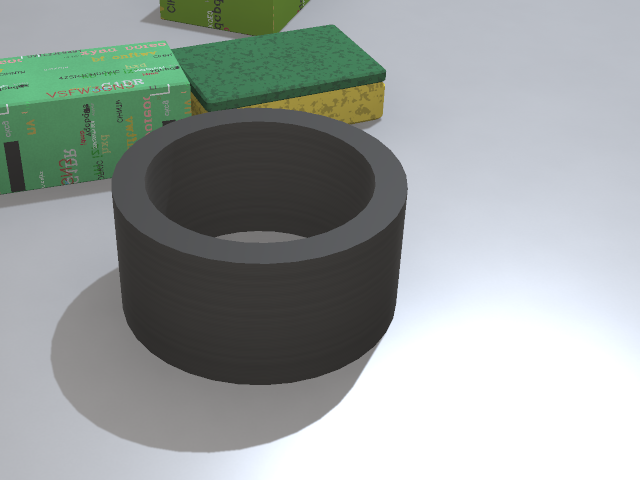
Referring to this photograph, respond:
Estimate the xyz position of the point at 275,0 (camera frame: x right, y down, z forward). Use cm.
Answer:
(-2.3, -12.5, 53.4)

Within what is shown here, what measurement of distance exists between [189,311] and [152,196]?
54 mm

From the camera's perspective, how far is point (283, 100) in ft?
1.46

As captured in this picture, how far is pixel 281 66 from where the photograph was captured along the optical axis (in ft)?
1.50

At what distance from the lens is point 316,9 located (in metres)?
0.58

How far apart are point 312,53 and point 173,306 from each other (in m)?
0.19

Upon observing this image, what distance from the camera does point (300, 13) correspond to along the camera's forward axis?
57.4cm

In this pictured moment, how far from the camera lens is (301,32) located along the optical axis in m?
0.49

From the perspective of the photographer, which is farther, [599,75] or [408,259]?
[599,75]

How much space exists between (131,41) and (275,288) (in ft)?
0.90

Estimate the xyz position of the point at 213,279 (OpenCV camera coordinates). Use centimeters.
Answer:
(-3.2, 1.2, 30.3)

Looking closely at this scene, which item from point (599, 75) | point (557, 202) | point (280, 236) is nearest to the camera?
point (280, 236)

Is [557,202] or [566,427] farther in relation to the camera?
[557,202]

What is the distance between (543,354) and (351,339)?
0.218 ft

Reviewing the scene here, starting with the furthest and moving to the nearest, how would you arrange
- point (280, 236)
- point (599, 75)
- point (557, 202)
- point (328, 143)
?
point (599, 75) > point (557, 202) > point (280, 236) > point (328, 143)

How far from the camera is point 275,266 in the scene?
0.983 ft

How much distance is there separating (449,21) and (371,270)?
0.29 m

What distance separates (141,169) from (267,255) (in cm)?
6.4

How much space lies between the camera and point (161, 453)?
0.986ft

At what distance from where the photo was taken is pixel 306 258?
301 mm

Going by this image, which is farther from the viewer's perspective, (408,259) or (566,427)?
(408,259)

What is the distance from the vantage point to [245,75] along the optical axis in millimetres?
450

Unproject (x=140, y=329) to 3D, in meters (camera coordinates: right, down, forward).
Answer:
(-0.059, 0.029, 0.337)
